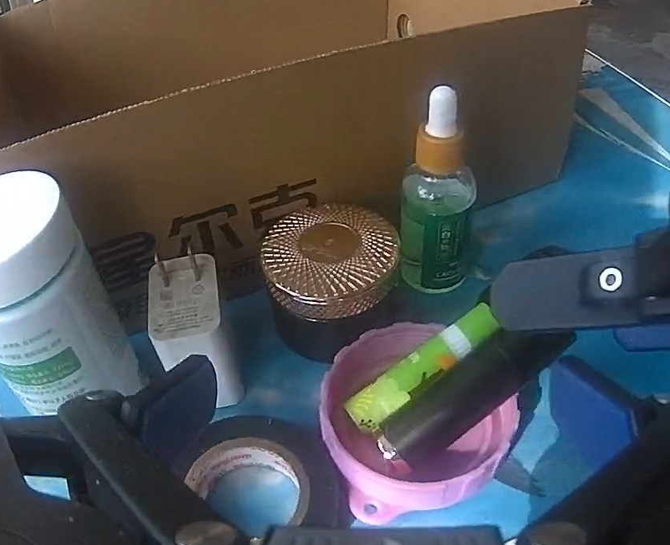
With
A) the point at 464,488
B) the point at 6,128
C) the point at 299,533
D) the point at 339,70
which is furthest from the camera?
the point at 6,128

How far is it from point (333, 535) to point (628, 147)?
388 millimetres

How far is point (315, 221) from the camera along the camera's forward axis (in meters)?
0.263

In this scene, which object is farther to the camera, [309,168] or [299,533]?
[309,168]

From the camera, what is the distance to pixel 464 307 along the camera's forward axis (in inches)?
11.12

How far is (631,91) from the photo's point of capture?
43.3cm

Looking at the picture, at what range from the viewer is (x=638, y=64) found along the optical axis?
5.020 feet

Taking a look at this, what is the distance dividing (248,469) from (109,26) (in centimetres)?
31.6

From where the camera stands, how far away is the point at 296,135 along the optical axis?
0.243 meters

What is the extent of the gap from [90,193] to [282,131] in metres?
0.082

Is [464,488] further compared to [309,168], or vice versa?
[309,168]

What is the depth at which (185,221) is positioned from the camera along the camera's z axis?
9.74 inches

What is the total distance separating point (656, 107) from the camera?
415mm

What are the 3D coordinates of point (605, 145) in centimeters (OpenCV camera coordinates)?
(18.5, -8.6, 37.5)

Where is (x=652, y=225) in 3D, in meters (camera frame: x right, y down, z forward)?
(0.185, -0.025, 0.314)

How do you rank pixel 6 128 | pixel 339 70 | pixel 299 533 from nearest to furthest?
1. pixel 299 533
2. pixel 339 70
3. pixel 6 128

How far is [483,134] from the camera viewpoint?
29.0 centimetres

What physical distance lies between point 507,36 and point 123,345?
214mm

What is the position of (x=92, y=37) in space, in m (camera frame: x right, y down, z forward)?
(-0.176, -0.162, 0.376)

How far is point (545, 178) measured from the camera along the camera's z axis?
0.337 metres

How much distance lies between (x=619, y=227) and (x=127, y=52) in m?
0.350

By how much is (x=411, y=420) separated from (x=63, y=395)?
0.417ft

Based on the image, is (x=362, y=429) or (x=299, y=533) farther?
(x=362, y=429)
